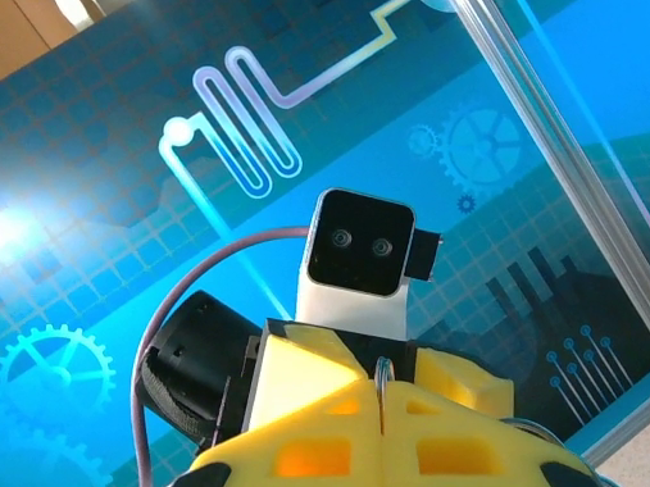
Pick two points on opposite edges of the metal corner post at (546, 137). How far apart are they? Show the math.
Physical span ≈ 5.5 cm
Edges: (535, 144), (567, 125)
Span in the image = √((567 - 535)² + (144 - 125)²) = 37 px
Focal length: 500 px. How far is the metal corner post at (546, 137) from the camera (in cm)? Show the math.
Depth = focal length · physical span / span in the image = 500 · 5.5 / 37 = 74.3 cm
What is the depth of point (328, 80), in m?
0.75
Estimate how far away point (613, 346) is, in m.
0.85
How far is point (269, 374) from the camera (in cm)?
14.3
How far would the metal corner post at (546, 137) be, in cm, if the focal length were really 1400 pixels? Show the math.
Depth = focal length · physical span / span in the image = 1400 · 5.5 / 37 = 208.1 cm
